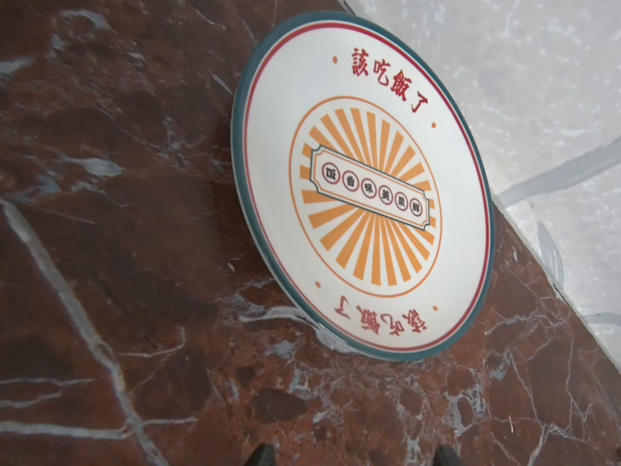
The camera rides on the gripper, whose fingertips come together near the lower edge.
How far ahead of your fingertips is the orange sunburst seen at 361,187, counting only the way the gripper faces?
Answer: 15.5 cm
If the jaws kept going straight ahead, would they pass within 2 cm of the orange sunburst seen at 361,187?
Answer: no
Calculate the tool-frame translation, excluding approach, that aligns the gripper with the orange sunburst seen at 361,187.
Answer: 0.1 cm right, then 3.5 cm up
